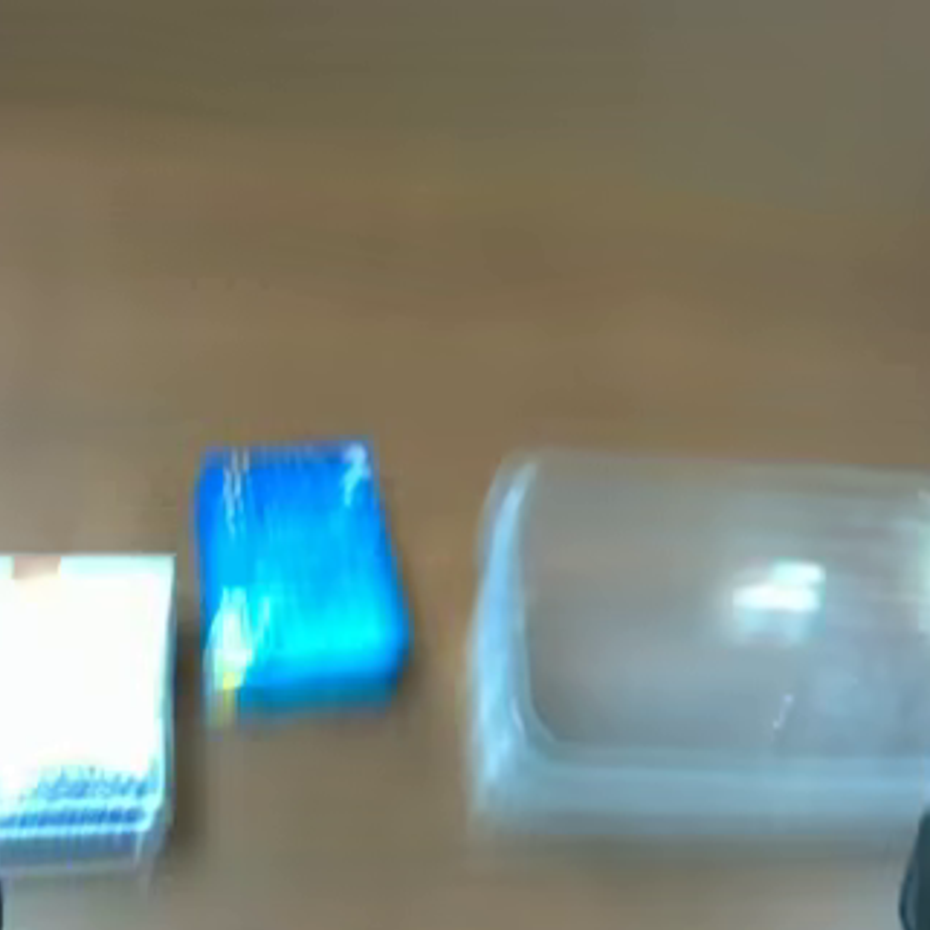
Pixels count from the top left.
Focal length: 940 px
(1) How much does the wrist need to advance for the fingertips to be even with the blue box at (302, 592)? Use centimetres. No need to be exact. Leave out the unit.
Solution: 28
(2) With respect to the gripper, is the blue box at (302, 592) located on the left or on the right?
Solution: left
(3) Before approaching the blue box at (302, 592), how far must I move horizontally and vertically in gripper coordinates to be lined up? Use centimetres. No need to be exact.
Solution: left 7; down 14
